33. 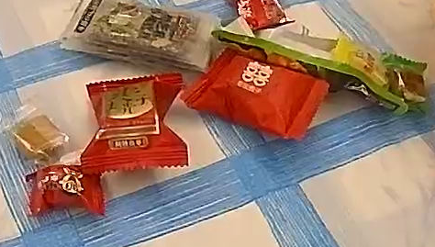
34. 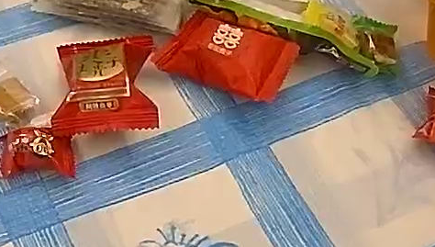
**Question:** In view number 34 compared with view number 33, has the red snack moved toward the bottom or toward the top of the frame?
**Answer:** Toward the top

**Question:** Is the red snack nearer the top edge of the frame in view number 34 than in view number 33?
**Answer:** Yes

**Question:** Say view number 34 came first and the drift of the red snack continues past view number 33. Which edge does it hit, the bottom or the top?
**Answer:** The bottom

